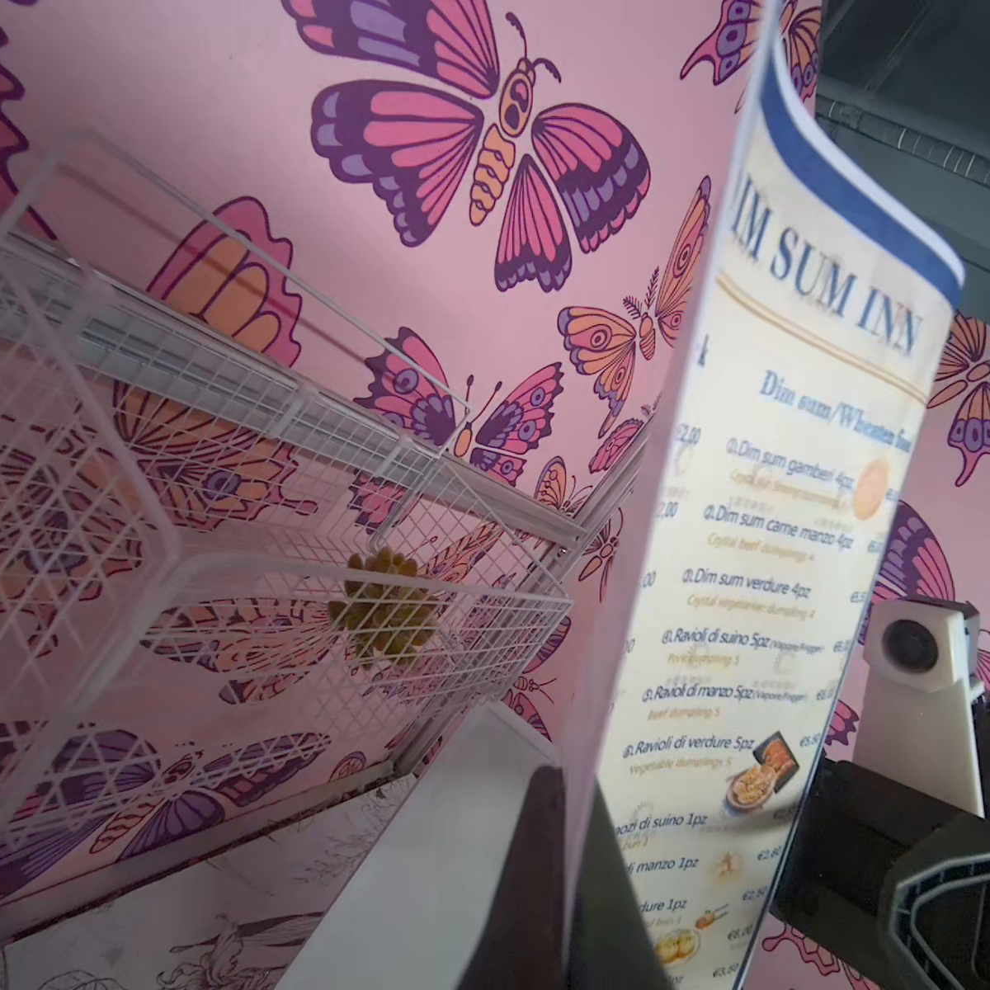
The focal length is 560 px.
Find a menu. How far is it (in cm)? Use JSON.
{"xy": [827, 290], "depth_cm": 11.3}
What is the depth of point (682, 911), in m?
0.145
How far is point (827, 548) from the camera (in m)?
0.138
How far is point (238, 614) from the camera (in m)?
0.417
